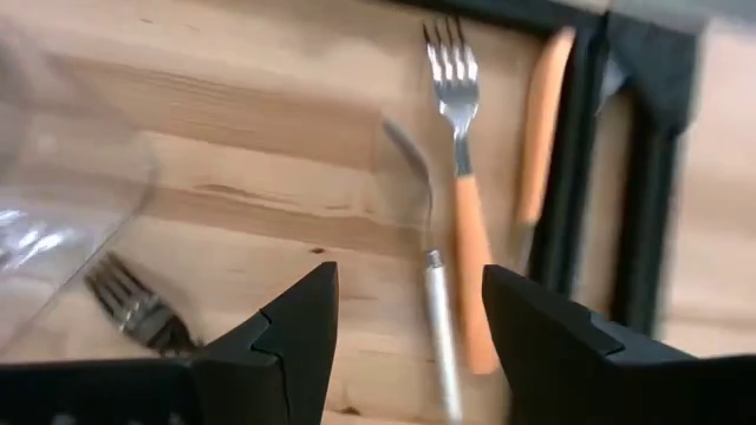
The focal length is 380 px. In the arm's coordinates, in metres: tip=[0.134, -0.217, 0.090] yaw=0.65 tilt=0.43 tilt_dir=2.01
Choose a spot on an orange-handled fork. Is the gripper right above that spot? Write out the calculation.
Orange-handled fork: at (466, 224)
Spot straight below the gripper: (386, 256)
Gap right in the picture ≈ 0.045 m
Gap up in the picture ≈ 0.018 m
Picture right, in the arm's axes = (cos(yaw), sin(yaw)) = (cos(0.65), sin(0.65)) = (0.796, 0.605)
Picture up, in the arm's axes = (-sin(yaw), cos(yaw)) = (-0.605, 0.796)
Move = gap right · picture right + gap up · picture up = 0.045 · (0.796, 0.605) + 0.018 · (-0.605, 0.796) = (0.025, 0.042) m
Goal = tip + move = (0.134, -0.217) + (0.025, 0.042) = (0.159, -0.175) m
Length of the move = √(0.025² + 0.042²) = 0.049 m
Lined up (within 0.02 m)? 0.049 ≥ 0.02, so no
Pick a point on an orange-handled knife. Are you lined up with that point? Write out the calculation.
Orange-handled knife: at (542, 118)
Spot straight below the gripper: (386, 256)
Gap right in the picture ≈ 0.088 m
Gap up in the picture ≈ 0.078 m
Picture right, in the arm's axes = (cos(yaw), sin(yaw)) = (cos(0.65), sin(0.65)) = (0.796, 0.605)
Picture up, in the arm's axes = (-sin(yaw), cos(yaw)) = (-0.605, 0.796)
Move = gap right · picture right + gap up · picture up = 0.088 · (0.796, 0.605) + 0.078 · (-0.605, 0.796) = (0.023, 0.115) m
Goal = tip + move = (0.134, -0.217) + (0.023, 0.115) = (0.157, -0.102) m
Length of the move = √(0.023² + 0.115²) = 0.117 m
Lined up (within 0.02 m)? 0.117 ≥ 0.02, so no
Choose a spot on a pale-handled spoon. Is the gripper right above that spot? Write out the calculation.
Pale-handled spoon: at (431, 294)
Spot straight below the gripper: (386, 256)
Gap right in the picture ≈ 0.025 m
Gap up in the picture ≈ -0.022 m
Picture right, in the arm's axes = (cos(yaw), sin(yaw)) = (cos(0.65), sin(0.65)) = (0.796, 0.605)
Picture up, in the arm's axes = (-sin(yaw), cos(yaw)) = (-0.605, 0.796)
Move = gap right · picture right + gap up · picture up = 0.025 · (0.796, 0.605) + (-0.022) · (-0.605, 0.796) = (0.033, -0.002) m
Goal = tip + move = (0.134, -0.217) + (0.033, -0.002) = (0.167, -0.219) m
Length of the move = √(0.033² + (-0.002)²) = 0.033 m
Lined up (within 0.02 m)? 0.033 ≥ 0.02, so no
